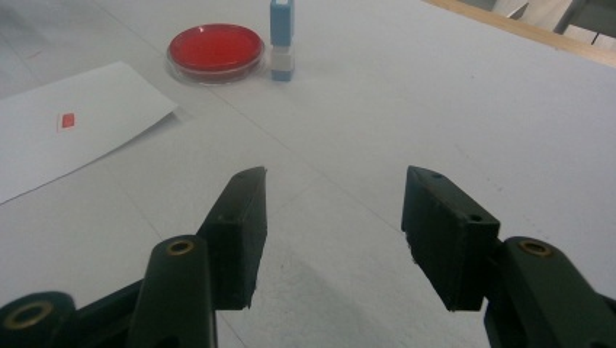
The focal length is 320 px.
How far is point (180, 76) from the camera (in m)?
0.255
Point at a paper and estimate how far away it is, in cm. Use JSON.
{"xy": [67, 121], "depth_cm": 21.5}
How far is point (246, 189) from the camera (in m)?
0.088
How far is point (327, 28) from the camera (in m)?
0.327
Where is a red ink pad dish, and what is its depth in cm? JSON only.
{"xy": [214, 52], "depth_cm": 25.9}
